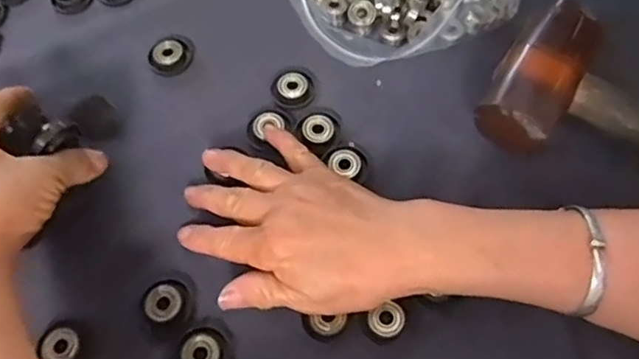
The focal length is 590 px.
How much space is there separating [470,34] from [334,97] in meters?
0.118

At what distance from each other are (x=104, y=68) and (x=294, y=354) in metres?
0.256

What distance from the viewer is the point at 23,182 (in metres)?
0.321

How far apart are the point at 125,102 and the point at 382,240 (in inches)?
8.80

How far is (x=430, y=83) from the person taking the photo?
438 mm

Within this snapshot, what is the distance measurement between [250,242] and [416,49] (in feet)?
0.657

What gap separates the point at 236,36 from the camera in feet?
1.535

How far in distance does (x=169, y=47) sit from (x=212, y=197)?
0.466 ft

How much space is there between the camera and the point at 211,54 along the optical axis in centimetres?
46.0

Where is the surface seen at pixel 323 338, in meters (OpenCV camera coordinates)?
(0.002, 0.093, 0.349)

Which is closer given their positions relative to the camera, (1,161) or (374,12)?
(1,161)

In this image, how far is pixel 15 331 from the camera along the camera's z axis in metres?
0.279

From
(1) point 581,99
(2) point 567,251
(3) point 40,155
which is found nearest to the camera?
(2) point 567,251

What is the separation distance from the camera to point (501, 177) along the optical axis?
0.404 m

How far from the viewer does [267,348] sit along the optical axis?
0.350m

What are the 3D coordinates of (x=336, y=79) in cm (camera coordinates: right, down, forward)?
(1.3, -7.5, 44.0)

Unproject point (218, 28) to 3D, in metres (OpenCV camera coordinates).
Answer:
(-0.081, -0.121, 0.471)

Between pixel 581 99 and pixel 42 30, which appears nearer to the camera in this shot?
pixel 581 99

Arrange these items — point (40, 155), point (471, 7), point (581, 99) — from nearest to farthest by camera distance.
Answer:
point (40, 155) → point (581, 99) → point (471, 7)

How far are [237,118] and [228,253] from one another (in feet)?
0.386

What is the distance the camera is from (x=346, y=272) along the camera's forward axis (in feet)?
1.063

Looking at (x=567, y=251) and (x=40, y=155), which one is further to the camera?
(x=40, y=155)

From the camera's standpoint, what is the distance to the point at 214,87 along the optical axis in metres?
0.445
